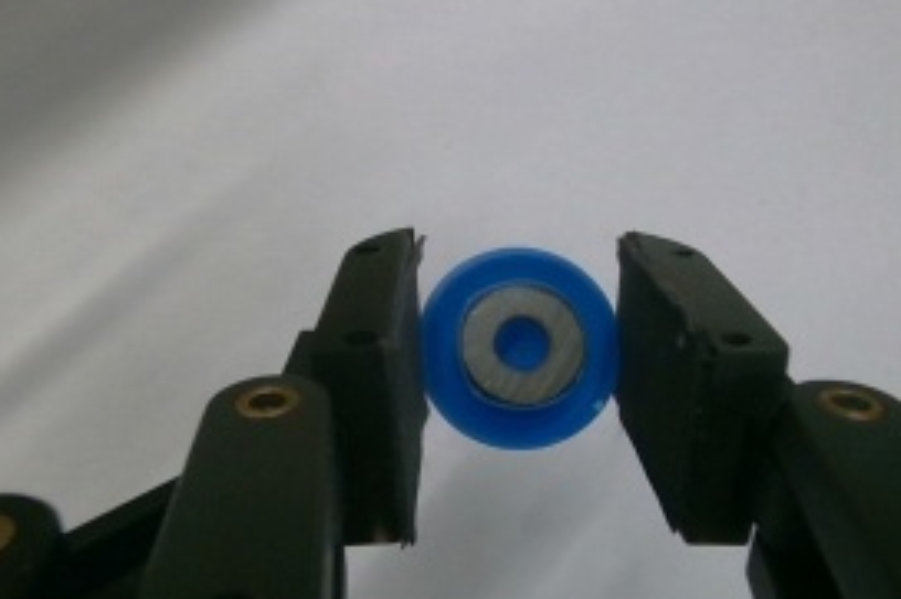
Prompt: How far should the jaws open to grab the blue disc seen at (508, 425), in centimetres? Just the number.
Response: 2.6

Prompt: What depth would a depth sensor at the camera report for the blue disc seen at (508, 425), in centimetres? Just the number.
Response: 9.8

